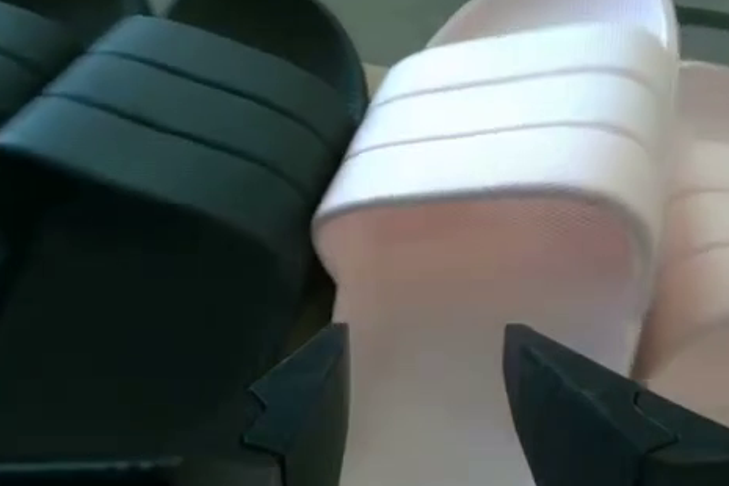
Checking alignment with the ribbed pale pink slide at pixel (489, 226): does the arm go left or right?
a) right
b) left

a

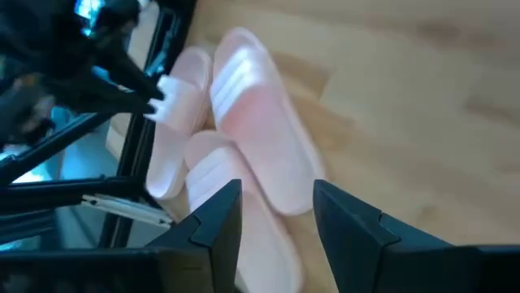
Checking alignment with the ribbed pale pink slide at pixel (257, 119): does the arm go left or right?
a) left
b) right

a

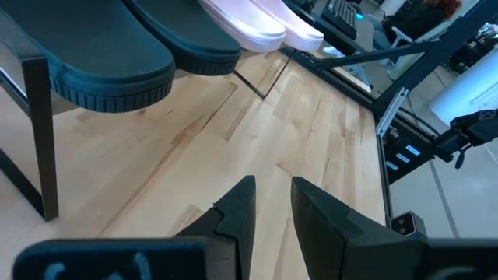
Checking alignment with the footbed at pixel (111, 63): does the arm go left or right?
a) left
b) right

a

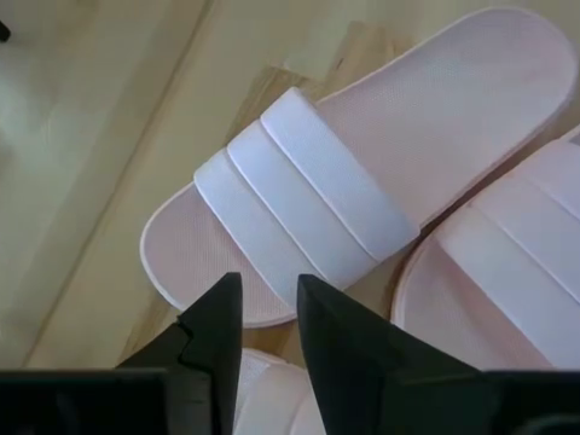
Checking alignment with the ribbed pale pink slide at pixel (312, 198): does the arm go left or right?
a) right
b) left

a

